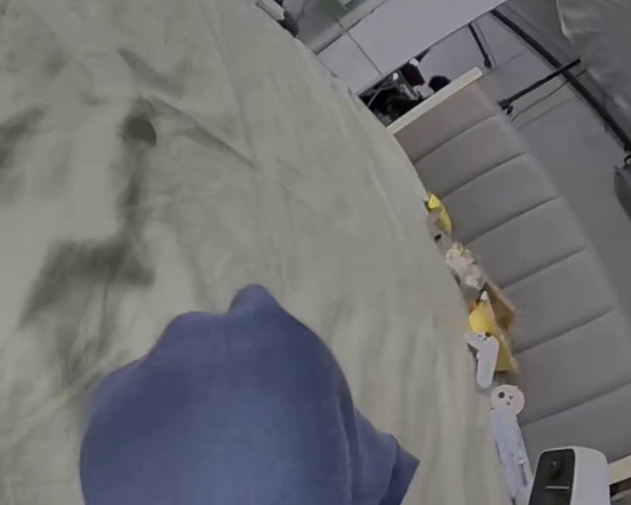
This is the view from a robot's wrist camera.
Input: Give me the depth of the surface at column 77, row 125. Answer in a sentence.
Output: Relative to the camera, the surface at column 77, row 125 sits at a depth of 16.9 cm.
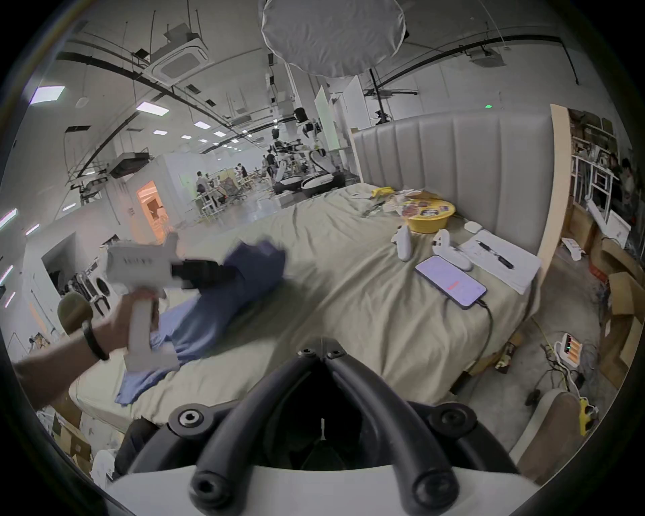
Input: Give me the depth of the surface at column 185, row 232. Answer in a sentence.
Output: Relative to the camera, the surface at column 185, row 232 sits at a depth of 486.4 cm.
